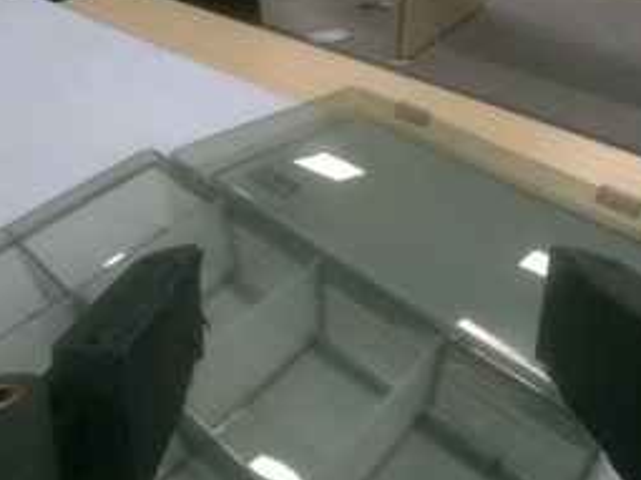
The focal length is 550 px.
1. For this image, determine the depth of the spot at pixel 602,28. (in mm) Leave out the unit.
1925
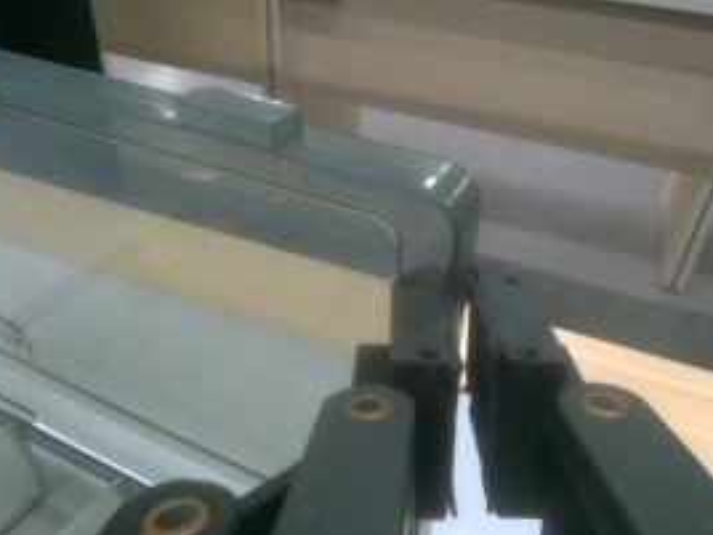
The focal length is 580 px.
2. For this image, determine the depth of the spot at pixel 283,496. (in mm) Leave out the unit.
65
